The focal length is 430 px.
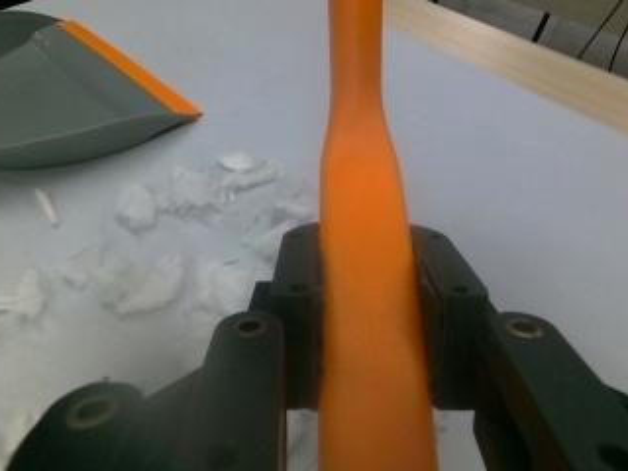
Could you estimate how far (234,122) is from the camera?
274 mm

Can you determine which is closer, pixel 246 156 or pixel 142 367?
pixel 142 367

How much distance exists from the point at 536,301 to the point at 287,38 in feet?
0.87

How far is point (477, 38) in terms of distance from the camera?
371 mm

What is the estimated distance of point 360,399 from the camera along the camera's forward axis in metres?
0.07

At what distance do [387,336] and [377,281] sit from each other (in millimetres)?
11

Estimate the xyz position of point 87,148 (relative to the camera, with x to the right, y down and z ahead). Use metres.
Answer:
(-0.128, -0.049, 0.242)

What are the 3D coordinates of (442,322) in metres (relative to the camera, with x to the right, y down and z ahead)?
(0.022, 0.015, 0.074)

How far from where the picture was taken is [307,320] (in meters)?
0.08

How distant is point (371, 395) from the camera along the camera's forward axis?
0.240ft

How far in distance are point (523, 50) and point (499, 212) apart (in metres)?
0.22

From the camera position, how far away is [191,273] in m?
0.20

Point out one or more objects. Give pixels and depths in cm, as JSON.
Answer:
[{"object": "brush", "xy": [362, 197], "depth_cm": 8.2}]

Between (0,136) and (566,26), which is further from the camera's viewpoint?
(566,26)

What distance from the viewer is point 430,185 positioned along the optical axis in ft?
0.78

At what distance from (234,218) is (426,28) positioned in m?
0.28

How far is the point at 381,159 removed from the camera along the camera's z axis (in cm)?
8.5

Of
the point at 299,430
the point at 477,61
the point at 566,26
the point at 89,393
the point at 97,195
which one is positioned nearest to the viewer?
the point at 89,393
